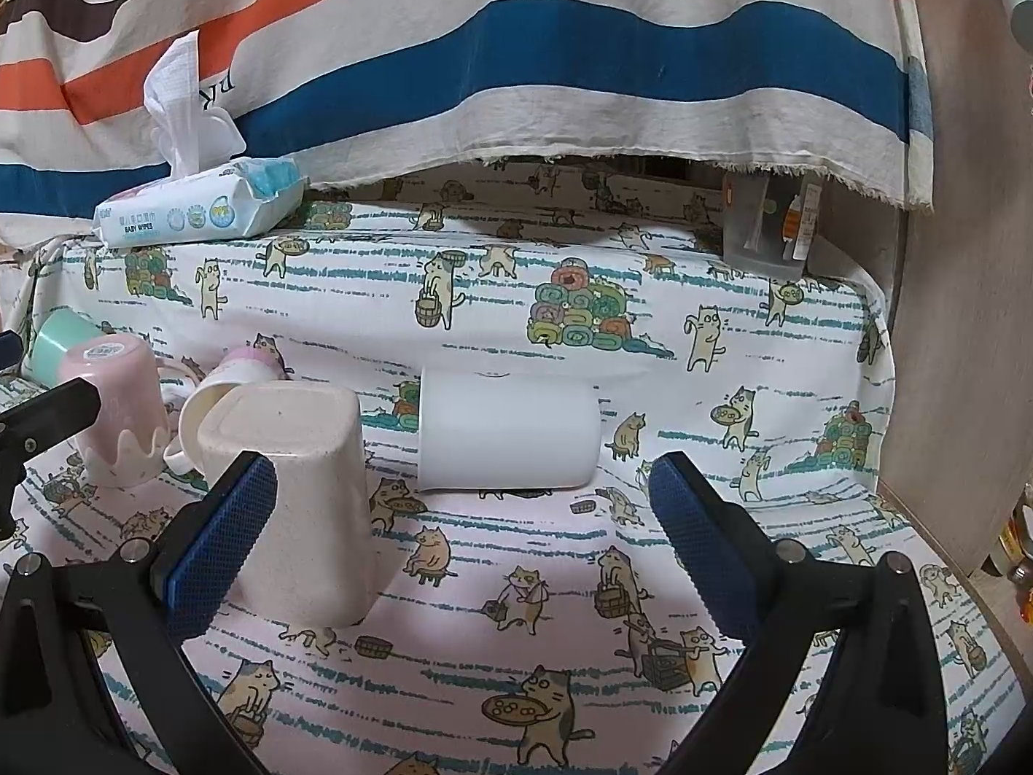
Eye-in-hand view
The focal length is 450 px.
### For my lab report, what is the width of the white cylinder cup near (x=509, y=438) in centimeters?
7.2 cm

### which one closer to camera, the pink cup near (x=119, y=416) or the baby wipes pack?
the pink cup

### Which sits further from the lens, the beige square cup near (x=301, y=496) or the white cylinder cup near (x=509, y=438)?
the white cylinder cup

